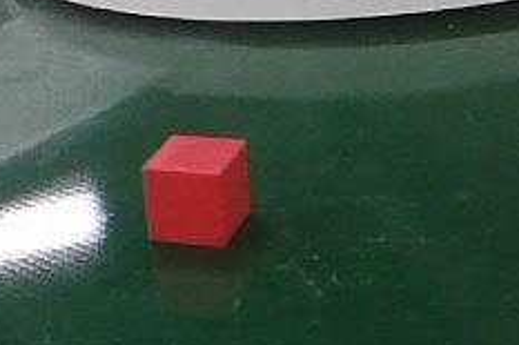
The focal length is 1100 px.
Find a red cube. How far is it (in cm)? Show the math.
Location: (197, 190)
Edges: (198, 134), (198, 245)
Size in pixels = 245 - 134 = 111 px
Physical size: about 4.9 cm
Depth = focal length * physical size / size in pixels = 1100 * 4.9 / 111 = 48.6 cm
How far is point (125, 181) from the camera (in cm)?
53.0
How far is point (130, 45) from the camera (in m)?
0.70
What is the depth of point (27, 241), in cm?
48.7
